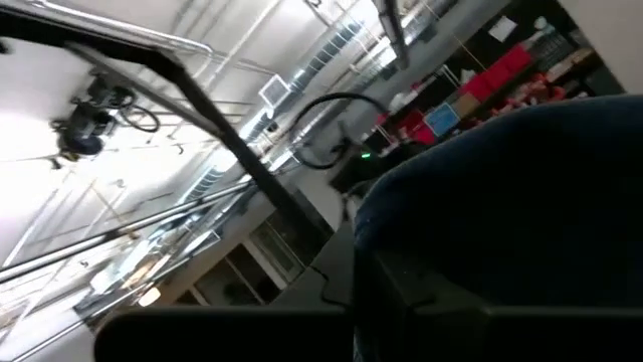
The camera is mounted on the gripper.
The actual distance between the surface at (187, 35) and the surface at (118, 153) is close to 1.25 metres.
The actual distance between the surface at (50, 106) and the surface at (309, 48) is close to 2.46 metres.
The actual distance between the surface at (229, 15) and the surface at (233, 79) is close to 0.76 metres.
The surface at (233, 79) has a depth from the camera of 3.26 metres.
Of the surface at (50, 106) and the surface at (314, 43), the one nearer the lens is the surface at (50, 106).
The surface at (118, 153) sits 2.89 metres from the camera.
